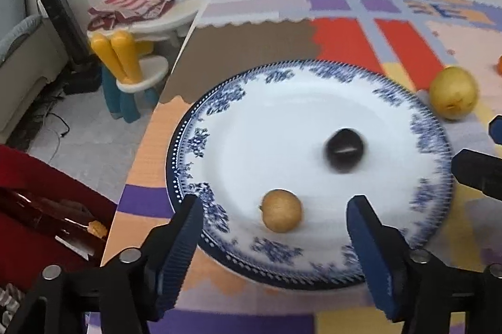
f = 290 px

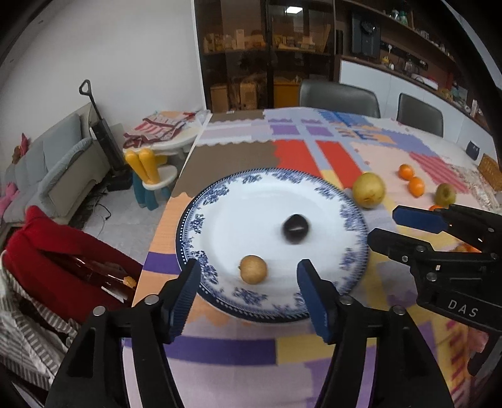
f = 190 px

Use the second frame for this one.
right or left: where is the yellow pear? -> right
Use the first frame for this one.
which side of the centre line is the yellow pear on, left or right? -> right
